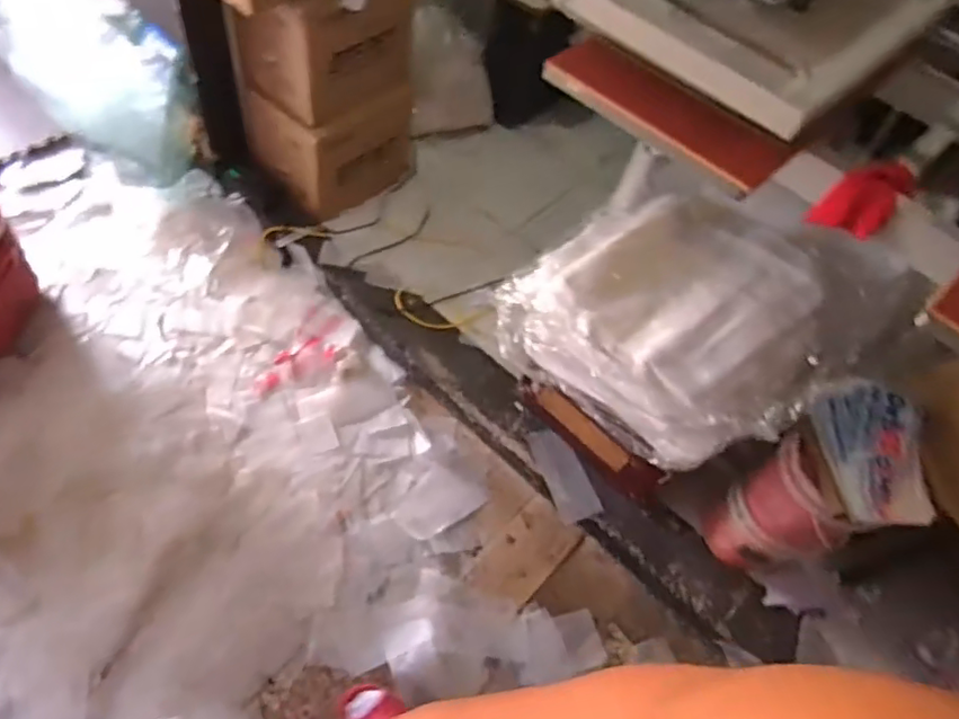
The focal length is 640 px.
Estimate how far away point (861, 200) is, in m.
1.085
